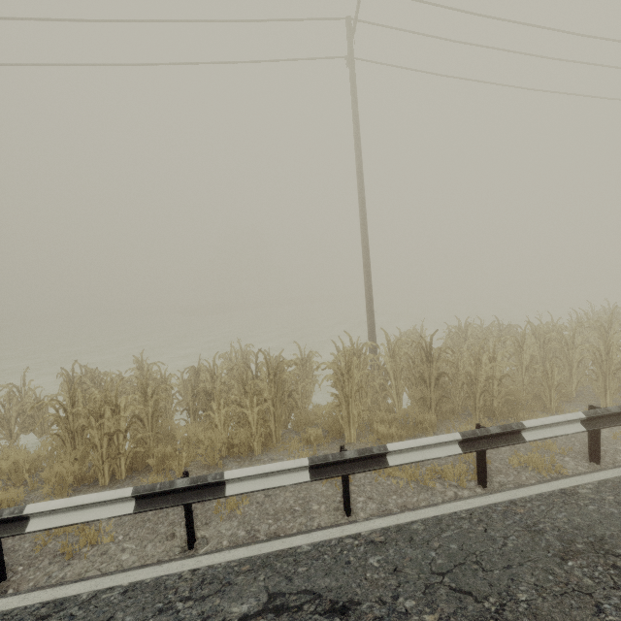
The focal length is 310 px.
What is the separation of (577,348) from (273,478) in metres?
7.86

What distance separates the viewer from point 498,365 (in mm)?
6418

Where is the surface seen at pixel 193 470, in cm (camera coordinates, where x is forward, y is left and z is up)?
(554, 209, -285)

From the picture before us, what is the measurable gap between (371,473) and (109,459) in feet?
14.4

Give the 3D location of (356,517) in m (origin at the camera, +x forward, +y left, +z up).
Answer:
(4.07, -0.60, -2.71)

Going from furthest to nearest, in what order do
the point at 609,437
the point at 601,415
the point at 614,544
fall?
the point at 609,437 → the point at 601,415 → the point at 614,544

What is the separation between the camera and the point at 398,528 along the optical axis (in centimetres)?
368

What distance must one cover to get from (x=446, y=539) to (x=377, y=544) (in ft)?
2.53

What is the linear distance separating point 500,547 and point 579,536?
2.96 ft

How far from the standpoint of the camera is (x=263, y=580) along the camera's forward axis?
3.12m

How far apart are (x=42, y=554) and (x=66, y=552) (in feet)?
1.55

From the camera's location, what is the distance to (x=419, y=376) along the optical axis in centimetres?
666

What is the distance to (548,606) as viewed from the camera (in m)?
2.64

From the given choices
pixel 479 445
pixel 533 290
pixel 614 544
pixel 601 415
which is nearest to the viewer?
pixel 614 544

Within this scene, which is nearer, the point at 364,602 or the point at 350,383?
the point at 364,602

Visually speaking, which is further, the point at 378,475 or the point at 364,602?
the point at 378,475

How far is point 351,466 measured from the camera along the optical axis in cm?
390

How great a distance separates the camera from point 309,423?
7.20 metres

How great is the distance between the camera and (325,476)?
3.79m

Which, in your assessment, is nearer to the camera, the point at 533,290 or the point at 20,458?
the point at 20,458

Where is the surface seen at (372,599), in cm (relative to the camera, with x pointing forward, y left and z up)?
(283, -56, -263)

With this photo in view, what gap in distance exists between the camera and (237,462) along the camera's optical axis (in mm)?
5695
